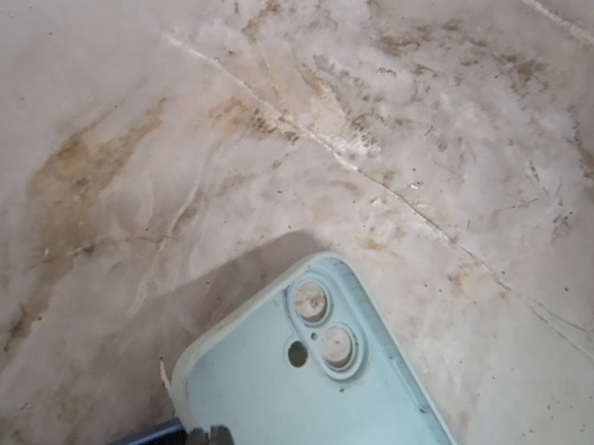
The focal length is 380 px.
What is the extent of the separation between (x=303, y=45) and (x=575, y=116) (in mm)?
136

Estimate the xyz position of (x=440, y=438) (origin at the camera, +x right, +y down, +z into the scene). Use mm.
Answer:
(50, 75, 155)

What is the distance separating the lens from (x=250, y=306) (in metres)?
0.128

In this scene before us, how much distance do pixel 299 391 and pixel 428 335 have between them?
58mm

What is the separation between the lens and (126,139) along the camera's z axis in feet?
0.402

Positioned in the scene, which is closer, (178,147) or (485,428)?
(178,147)

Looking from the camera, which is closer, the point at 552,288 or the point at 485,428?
the point at 485,428

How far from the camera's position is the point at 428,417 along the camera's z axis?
6.05 inches

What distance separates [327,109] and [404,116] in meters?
0.035

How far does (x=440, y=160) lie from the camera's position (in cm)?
17.8

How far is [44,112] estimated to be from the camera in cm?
11.2

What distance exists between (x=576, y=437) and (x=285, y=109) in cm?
17.2

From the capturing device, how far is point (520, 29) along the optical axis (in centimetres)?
21.0

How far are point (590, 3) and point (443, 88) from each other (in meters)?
0.103

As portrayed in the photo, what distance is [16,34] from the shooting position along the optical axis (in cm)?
11.2

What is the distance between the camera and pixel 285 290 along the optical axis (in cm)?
13.7

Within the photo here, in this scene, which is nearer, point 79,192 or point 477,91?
point 79,192

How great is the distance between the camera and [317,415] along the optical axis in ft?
0.439

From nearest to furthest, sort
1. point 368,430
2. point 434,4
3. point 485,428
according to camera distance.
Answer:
point 368,430 → point 485,428 → point 434,4

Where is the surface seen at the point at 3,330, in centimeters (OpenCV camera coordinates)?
(-8.9, 3.1, 9.7)

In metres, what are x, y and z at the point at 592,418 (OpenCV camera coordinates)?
(0.118, 0.077, 0.188)

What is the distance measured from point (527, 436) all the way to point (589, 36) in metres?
0.179

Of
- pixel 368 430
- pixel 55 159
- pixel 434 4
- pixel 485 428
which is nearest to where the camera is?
pixel 55 159
